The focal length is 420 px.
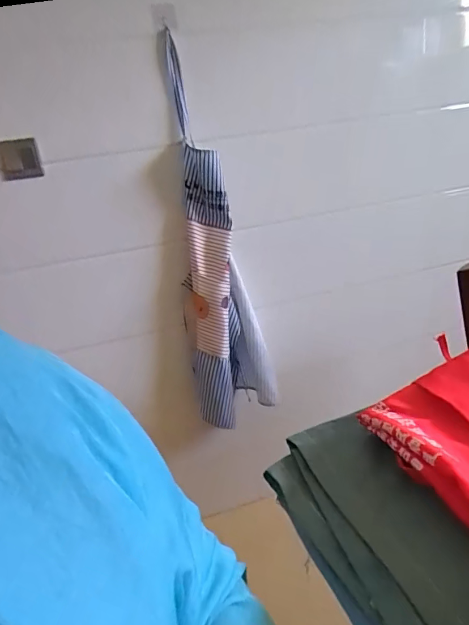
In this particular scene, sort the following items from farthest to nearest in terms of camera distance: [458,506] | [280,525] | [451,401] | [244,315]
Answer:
[280,525] → [244,315] → [451,401] → [458,506]

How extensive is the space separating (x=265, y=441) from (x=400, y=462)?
1118 millimetres

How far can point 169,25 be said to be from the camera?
1.080 metres

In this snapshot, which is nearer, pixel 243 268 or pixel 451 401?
pixel 451 401

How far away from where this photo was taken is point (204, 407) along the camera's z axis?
4.208 ft

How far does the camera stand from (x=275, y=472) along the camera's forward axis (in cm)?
46.9

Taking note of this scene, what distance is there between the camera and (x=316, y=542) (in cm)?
38.5

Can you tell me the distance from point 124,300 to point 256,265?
19.28 inches

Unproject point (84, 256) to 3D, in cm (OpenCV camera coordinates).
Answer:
(-42.0, -15.7, 118.8)

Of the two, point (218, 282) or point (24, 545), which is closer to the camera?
point (24, 545)

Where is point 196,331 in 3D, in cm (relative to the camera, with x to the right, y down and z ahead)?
(-10.8, 5.4, 121.4)

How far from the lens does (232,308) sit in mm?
1221

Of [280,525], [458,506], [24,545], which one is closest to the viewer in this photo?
[24,545]

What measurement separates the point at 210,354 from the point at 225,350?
48 millimetres

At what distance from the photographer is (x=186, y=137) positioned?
1113 mm

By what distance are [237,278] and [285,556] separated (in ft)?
3.137

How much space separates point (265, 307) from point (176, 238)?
0.518 m

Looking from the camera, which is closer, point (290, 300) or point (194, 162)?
point (194, 162)

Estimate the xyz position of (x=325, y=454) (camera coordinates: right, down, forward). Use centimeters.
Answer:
(10.1, 15.8, 46.9)

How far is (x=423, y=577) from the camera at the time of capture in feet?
1.056

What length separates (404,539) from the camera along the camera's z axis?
35.6cm

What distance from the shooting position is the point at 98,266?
119.5 centimetres

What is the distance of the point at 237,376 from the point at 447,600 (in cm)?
105.0
